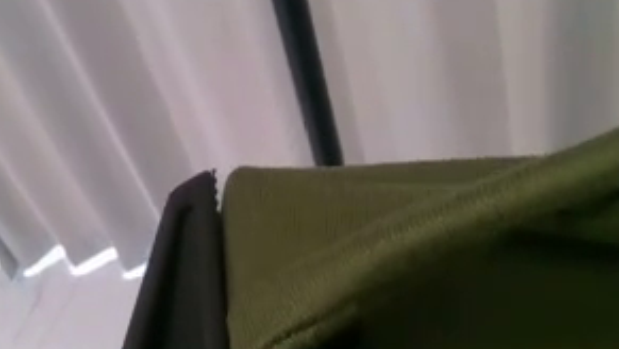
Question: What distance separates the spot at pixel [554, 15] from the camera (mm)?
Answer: 1060 mm

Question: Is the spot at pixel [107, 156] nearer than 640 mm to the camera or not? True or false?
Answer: false

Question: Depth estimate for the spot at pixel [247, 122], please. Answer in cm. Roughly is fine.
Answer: 131 cm

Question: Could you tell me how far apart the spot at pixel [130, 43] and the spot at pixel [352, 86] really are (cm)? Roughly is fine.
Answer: 40 cm

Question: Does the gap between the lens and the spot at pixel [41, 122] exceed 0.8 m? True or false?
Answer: true

